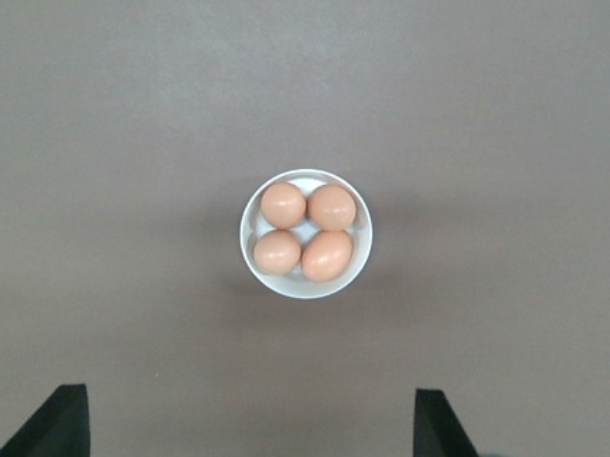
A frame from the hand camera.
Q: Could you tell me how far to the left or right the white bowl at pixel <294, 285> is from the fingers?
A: Right 1.5 cm
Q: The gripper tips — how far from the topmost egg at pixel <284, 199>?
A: 33.3 cm
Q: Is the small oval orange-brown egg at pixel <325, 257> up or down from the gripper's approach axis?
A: Down
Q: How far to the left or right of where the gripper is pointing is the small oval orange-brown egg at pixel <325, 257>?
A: Right 4.4 cm
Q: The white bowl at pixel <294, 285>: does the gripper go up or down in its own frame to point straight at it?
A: Down
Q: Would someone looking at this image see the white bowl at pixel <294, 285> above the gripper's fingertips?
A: Yes
